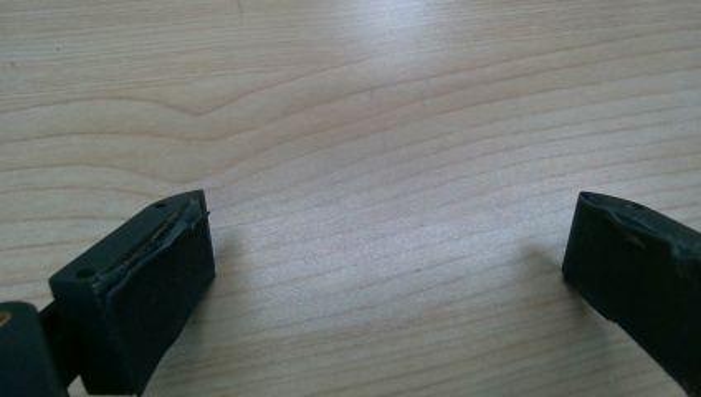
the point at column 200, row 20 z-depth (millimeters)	160
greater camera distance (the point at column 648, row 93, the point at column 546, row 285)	point at column 648, row 93
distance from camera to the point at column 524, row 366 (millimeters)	104
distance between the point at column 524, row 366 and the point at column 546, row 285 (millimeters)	26
